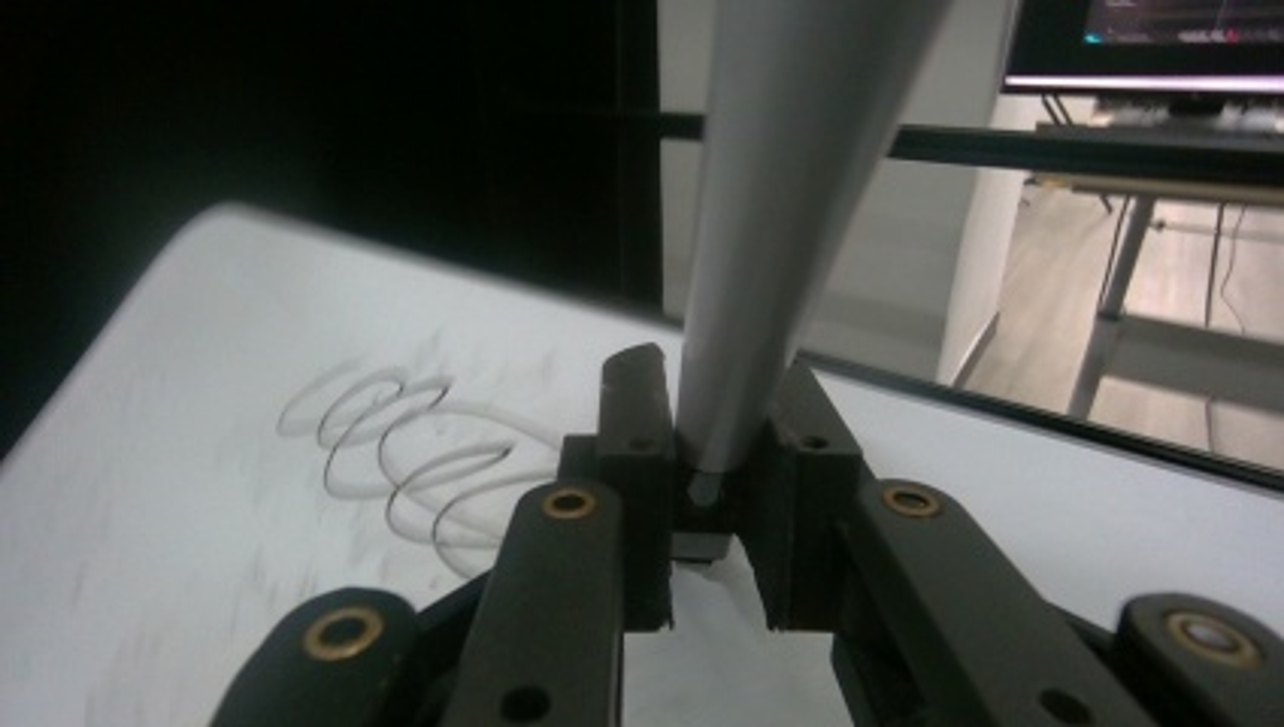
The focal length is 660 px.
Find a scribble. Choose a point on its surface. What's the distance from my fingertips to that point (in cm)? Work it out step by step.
Where the fingertips would meet: at (692, 401), depth ~ 11.2 cm
Scribble: at (386, 401), depth ~ 17.0 cm
Ahead = object depth - fingertip depth = 17.0 - 11.2 = 5.8 cm
Right of the fingertips ~ -7.5 cm
Down from the fingertips ~ 0.3 cm
Total distance = sqrt(ahead**2 + right**2 + down**2) = sqrt(5.8**2 + (-7.5)**2 + 0.3**2) = 9.5 cm
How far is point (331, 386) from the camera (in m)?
0.18
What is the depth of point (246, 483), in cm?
18.0
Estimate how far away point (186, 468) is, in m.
0.19
